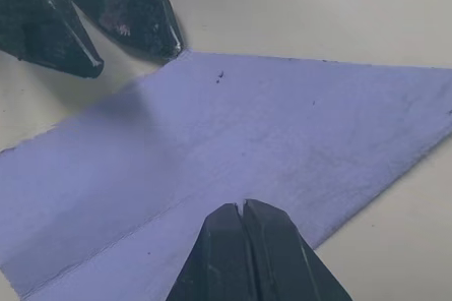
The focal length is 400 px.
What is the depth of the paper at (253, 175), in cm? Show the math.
Physical span ~ 13.0 cm
Endpoints: (22, 300), (450, 69)
Span in the image = sqrt((450 - 22)**2 + (300 - 69)**2) = 486 px
Distance from the camera = focal length * physical span / span in the image = 400 * 13.0 / 486 = 10.7 cm
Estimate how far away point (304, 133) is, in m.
0.11
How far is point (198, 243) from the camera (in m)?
0.07
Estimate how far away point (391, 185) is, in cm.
9.8
